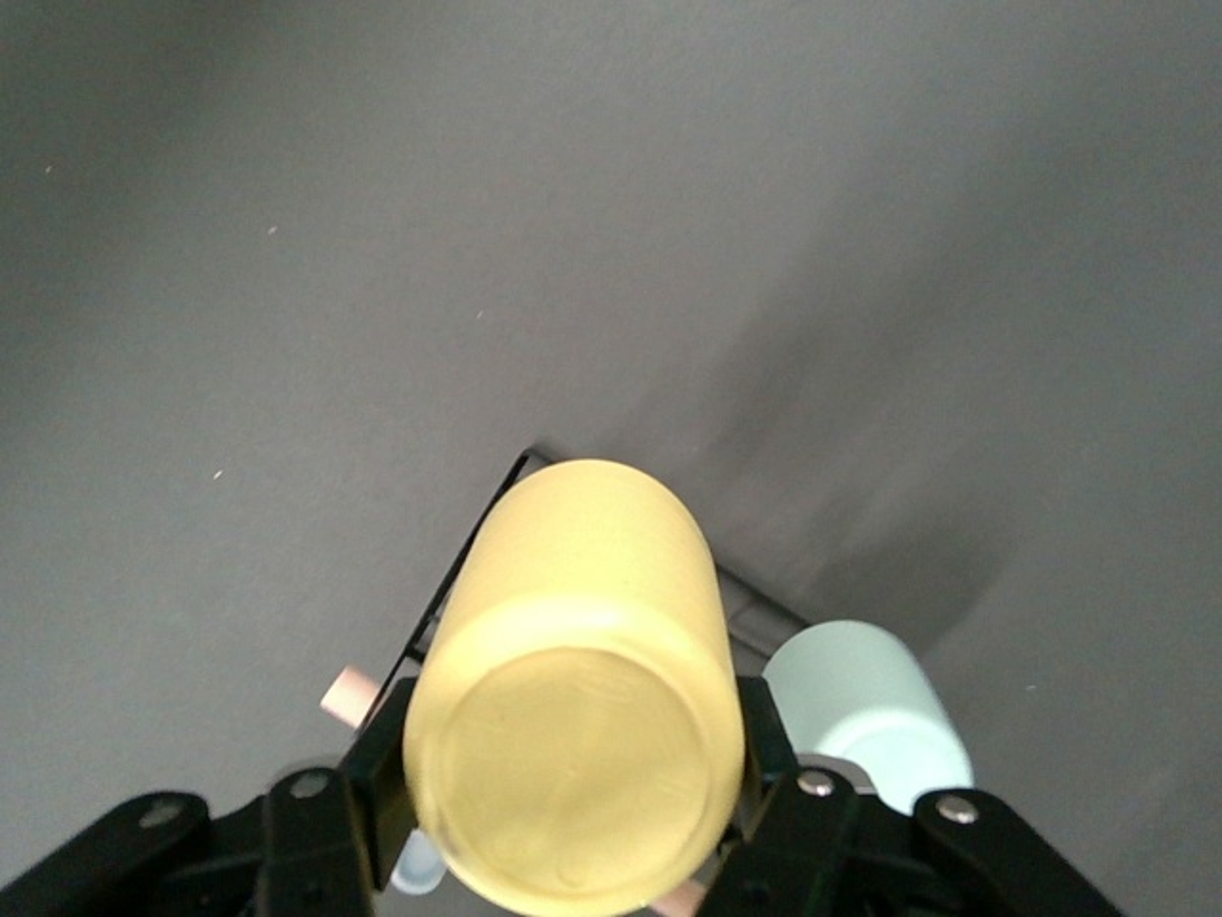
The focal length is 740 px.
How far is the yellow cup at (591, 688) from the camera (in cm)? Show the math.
Actual size ~ 5.5 cm
Opposite edges: (417, 688), (734, 688)
Size in the image = 734 - 417 = 317 px
Distance from the camera = focal length * actual size / size in the image = 740 * 5.5 / 317 = 12.8 cm
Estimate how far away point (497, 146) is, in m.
0.37
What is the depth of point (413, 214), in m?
0.37
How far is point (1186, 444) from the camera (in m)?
0.40
